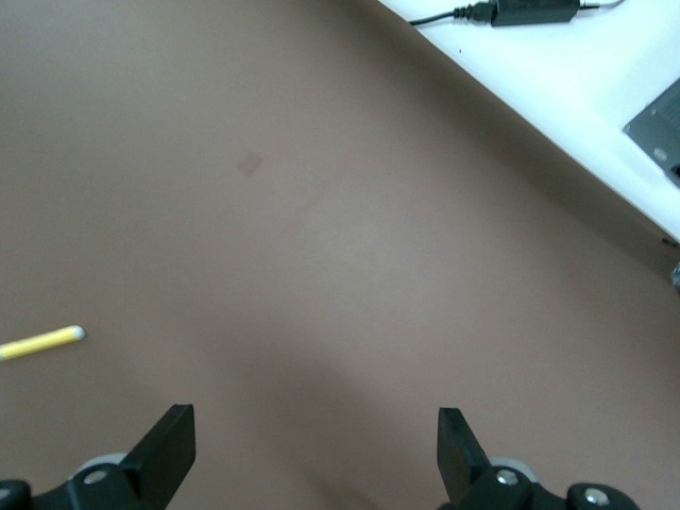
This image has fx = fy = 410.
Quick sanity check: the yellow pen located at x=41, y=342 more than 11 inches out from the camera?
Yes.
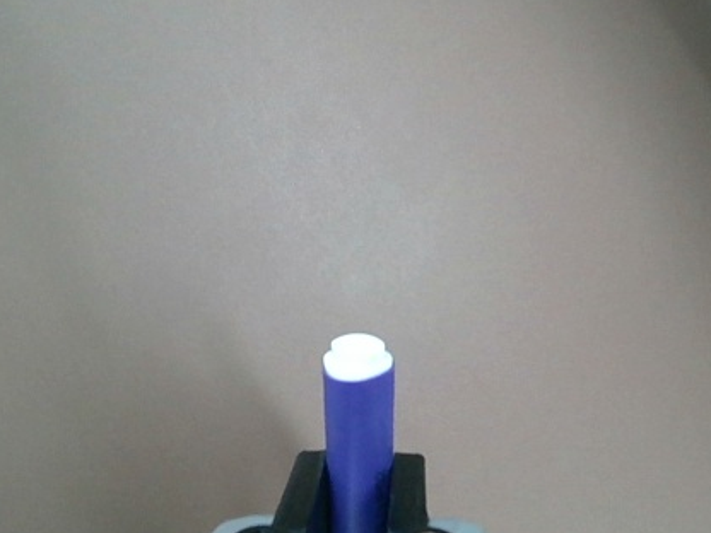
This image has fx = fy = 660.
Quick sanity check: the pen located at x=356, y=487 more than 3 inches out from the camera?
Yes.
